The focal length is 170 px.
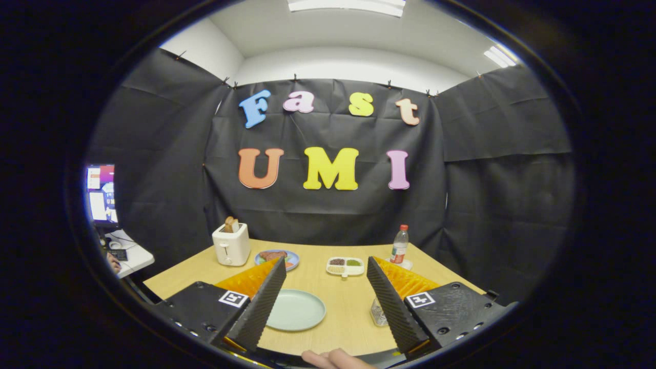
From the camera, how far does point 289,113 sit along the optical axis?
1002 mm

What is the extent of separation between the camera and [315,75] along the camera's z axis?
1009mm

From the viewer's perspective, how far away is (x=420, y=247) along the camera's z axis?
99.6 centimetres

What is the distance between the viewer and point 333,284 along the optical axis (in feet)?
1.668

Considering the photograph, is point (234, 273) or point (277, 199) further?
point (277, 199)

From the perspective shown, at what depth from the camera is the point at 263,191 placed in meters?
0.992

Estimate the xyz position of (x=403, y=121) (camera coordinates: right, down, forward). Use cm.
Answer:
(51.5, -55.9, 104.0)

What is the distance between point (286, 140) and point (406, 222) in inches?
39.91

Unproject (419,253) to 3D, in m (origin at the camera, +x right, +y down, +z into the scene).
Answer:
(0.453, 0.392, 0.706)

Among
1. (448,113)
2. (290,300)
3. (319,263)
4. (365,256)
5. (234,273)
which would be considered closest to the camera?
(290,300)

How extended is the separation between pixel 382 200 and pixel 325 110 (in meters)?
0.796

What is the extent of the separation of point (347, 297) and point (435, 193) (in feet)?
3.114

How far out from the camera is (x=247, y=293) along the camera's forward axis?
0.072m

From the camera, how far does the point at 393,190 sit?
3.404ft

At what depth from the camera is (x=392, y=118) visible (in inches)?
41.00

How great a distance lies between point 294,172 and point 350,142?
419 mm

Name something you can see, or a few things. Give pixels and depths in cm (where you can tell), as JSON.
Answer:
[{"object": "wire cutlery holder", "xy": [378, 312]}, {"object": "white divided tray", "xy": [345, 266], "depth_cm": 62.9}, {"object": "white toaster", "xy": [231, 246], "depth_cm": 50.5}, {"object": "red-capped bottle", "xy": [400, 245], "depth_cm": 57.8}, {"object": "wooden bench", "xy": [348, 312]}]

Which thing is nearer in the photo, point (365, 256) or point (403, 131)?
point (365, 256)
